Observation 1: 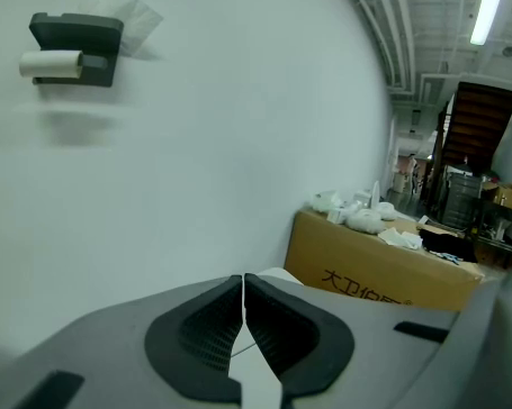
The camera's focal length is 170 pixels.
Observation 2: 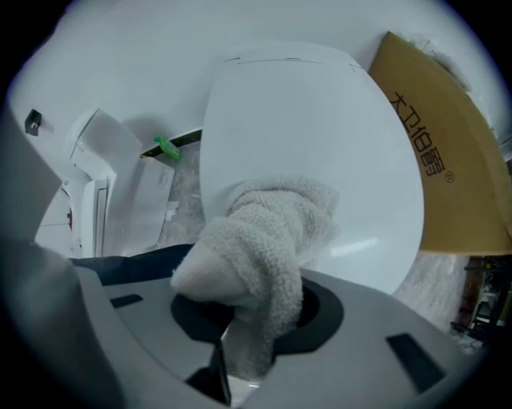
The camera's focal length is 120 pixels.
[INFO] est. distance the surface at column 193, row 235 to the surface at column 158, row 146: 0.714 m
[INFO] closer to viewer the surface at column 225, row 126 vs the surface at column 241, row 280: the surface at column 241, row 280
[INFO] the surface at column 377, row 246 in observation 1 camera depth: 0.556 m
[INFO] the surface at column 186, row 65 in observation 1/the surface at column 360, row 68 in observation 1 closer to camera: the surface at column 186, row 65 in observation 1
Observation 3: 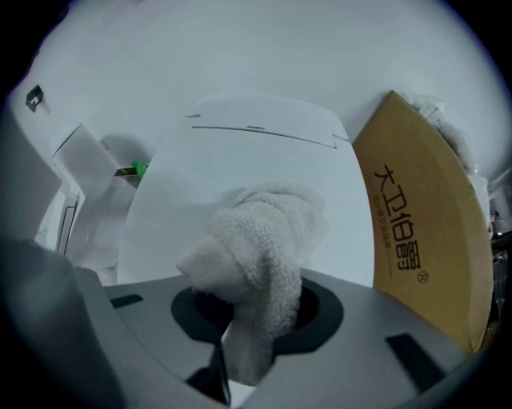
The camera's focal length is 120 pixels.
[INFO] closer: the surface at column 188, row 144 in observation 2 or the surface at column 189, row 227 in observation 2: the surface at column 189, row 227 in observation 2
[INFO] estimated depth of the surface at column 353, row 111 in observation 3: 0.322 m
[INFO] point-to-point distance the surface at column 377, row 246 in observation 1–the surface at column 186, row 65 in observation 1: 0.809 m
